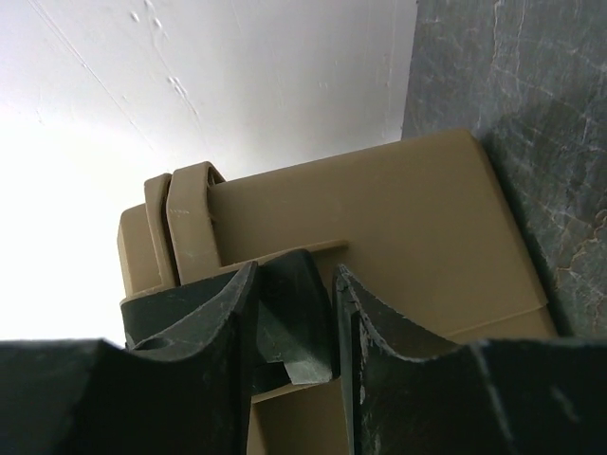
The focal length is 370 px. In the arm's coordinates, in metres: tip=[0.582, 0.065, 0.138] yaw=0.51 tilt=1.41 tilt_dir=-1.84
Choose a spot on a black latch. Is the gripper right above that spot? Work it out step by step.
Black latch: at (294, 332)
Where the gripper would land: (296, 272)
Gap right in the image: about 0.019 m
Gap up in the image: about 0.012 m (measured in the arm's xy plane; from this camera angle, the point appears below the landing spot)
Image right, in the arm's axes = (cos(yaw), sin(yaw)) = (cos(0.51), sin(0.51)) = (0.873, 0.488)
Image up, in the arm's axes = (-sin(yaw), cos(yaw)) = (-0.488, 0.873)
Move = gap right * image right + gap up * image up = 0.019 * (0.873, 0.488) + 0.012 * (-0.488, 0.873) = (0.011, 0.020) m
New position = tip + move = (0.582, 0.065) + (0.011, 0.020) = (0.593, 0.085) m
Length of the move = sqrt(0.011^2 + 0.020^2) = 0.023 m
Lined up (within 0.02 m)? 0.023 >= 0.02, so no
